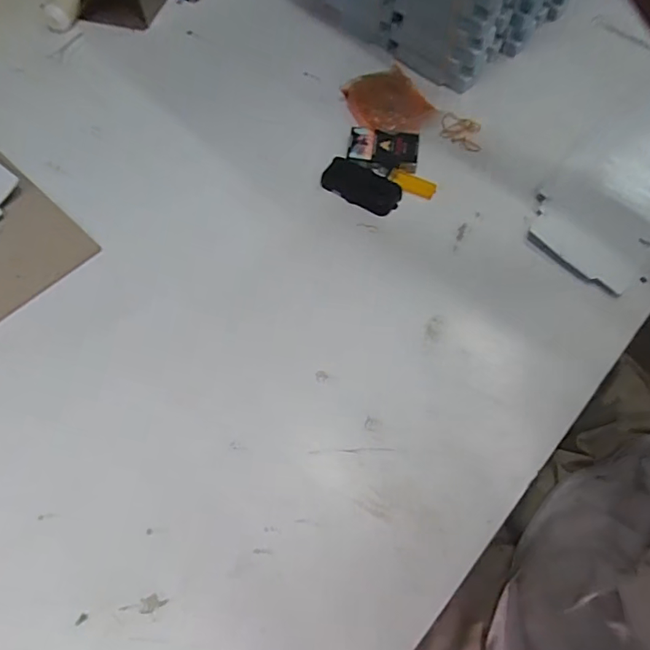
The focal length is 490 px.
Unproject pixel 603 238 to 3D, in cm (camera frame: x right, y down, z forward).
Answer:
(34.1, -10.7, 60.4)

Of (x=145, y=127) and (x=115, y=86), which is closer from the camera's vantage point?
(x=145, y=127)

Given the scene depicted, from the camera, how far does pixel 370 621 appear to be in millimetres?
441

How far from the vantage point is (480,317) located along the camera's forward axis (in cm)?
57.2

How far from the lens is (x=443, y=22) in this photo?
0.731m

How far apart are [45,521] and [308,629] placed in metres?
0.266

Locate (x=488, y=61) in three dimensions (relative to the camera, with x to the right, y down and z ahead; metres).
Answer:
(0.235, -0.380, 0.709)

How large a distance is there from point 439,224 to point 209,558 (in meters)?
0.460

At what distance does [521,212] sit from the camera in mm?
625

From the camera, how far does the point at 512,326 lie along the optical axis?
56.8cm

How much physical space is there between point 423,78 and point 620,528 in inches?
24.06

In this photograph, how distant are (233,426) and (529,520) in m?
0.320

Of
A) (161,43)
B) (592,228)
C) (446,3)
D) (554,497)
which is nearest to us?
(554,497)

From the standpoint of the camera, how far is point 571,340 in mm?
553

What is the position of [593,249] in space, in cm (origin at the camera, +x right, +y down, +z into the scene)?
(32.5, -9.1, 59.6)

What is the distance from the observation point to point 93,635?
42.7 centimetres

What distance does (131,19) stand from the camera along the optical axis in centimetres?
88.4

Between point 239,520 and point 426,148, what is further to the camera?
point 426,148

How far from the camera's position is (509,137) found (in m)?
0.677

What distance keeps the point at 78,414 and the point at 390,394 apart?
0.330 m

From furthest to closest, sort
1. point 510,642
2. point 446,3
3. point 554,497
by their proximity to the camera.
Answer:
point 446,3 → point 554,497 → point 510,642

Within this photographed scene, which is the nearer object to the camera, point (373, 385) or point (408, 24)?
point (373, 385)

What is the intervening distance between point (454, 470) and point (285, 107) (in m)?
0.585
